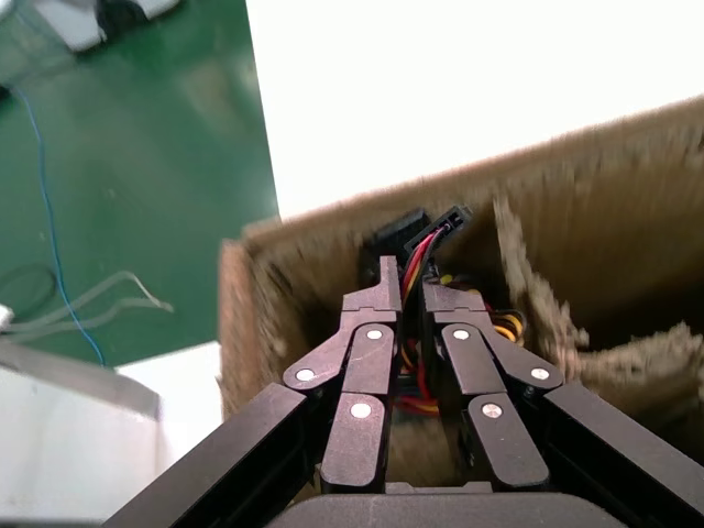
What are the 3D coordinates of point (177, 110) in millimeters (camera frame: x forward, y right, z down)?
(1750, -623, -550)

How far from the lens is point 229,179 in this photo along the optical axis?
151.7 centimetres

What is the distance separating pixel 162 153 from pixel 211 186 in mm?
281

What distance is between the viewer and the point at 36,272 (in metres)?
1.52

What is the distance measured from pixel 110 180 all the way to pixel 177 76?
502 millimetres

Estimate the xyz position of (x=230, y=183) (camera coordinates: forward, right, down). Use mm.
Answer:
(1508, -375, -250)

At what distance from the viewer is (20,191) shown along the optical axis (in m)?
1.74

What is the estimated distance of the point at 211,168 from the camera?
1558 millimetres

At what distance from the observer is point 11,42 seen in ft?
7.58

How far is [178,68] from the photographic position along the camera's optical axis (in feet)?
6.14

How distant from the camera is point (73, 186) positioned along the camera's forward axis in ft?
5.52

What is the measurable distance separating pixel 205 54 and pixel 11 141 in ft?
2.68

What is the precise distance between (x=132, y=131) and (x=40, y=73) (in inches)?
28.89

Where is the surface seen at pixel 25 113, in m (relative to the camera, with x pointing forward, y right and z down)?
(1.977, -1.305, -0.602)

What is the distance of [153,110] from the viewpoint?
1.78 m

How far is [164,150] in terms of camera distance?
1.66 metres

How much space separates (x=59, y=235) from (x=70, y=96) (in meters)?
0.72

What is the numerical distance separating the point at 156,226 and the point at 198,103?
51.7cm
